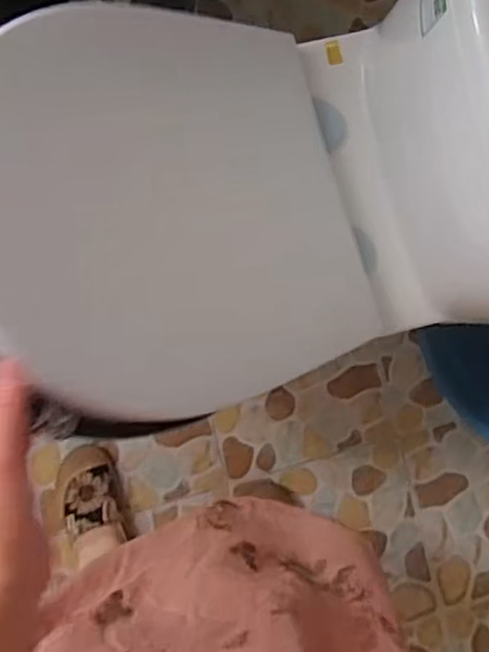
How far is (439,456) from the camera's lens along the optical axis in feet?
4.107

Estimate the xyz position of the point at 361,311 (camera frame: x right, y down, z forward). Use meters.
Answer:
(0.126, -0.017, 0.752)

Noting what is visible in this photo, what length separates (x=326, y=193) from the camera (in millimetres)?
756

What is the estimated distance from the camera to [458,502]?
126.2 centimetres

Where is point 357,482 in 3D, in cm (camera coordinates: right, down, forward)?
(20.0, 26.3, 126.1)

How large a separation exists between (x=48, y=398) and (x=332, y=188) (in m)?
0.404

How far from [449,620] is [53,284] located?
1055 millimetres

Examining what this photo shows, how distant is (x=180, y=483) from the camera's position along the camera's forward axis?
4.110 ft

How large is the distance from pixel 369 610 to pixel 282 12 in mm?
967

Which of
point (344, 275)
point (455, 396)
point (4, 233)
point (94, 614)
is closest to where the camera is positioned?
point (4, 233)

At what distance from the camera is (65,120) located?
1.695 ft

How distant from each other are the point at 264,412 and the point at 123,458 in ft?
0.801

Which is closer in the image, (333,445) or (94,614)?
(94,614)

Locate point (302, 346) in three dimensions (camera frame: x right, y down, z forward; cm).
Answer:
(5.5, 1.7, 66.0)

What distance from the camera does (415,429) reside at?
1.252 m

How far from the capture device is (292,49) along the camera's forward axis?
756 mm

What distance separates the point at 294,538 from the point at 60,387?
0.632 metres

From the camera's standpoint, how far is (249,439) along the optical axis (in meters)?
1.250

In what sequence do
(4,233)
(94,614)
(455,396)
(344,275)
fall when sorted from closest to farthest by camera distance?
(4,233), (344,275), (94,614), (455,396)

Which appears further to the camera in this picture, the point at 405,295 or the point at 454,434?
the point at 454,434

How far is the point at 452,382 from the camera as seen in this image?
3.891 ft

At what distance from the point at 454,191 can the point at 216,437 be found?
649mm
